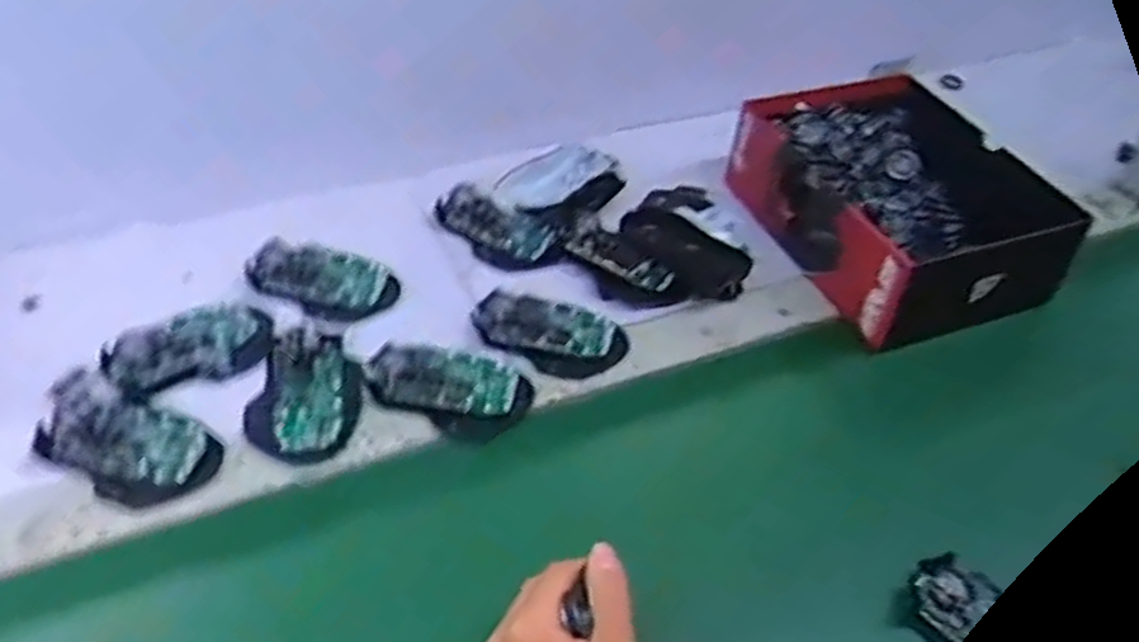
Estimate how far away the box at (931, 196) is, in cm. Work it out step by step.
Edge pixels: (748, 100), (1021, 311)
Physical span ≈ 29.7 cm
Span in the image = √((1021 - 748)² + (311 - 100)²) = 345 px
Focal length ≈ 960 px
Depth = focal length × physical span / span in the image = 960 × 29.7 / 345 = 82.6 cm
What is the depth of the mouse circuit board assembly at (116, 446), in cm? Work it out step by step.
Edge pixels: (49, 392), (216, 474)
Physical span ≈ 11.9 cm
Span in the image = √((216 - 49)² + (474 - 392)²) = 186 px
Depth = focal length × physical span / span in the image = 960 × 11.9 / 186 = 61.4 cm
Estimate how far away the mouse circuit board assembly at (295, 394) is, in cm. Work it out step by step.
Edge pixels: (302, 325), (302, 464)
Physical span ≈ 9.5 cm
Span in the image = 464 - 325 = 139 px
Depth = focal length × physical span / span in the image = 960 × 9.5 / 139 = 65.6 cm
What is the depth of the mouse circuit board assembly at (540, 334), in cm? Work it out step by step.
Edge pixels: (471, 313), (625, 355)
Physical span ≈ 12.0 cm
Span in the image = √((625 - 471)² + (355 - 313)²) = 160 px
Depth = focal length × physical span / span in the image = 960 × 12.0 / 160 = 72.0 cm
